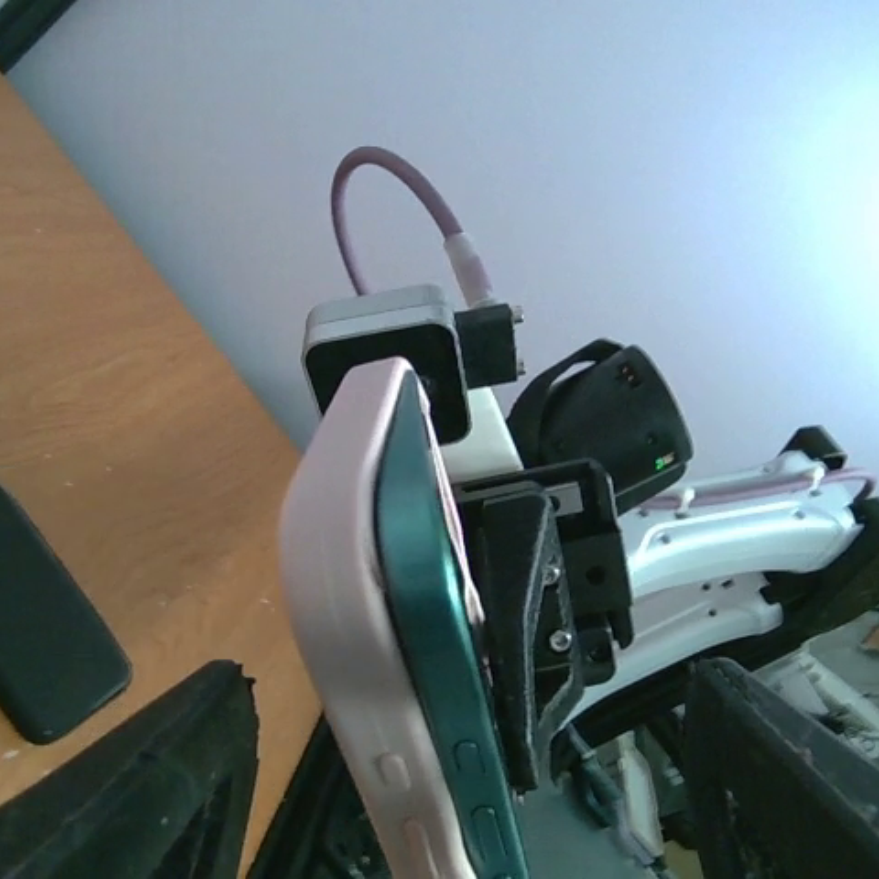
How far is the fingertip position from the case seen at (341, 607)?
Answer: 2.3 cm.
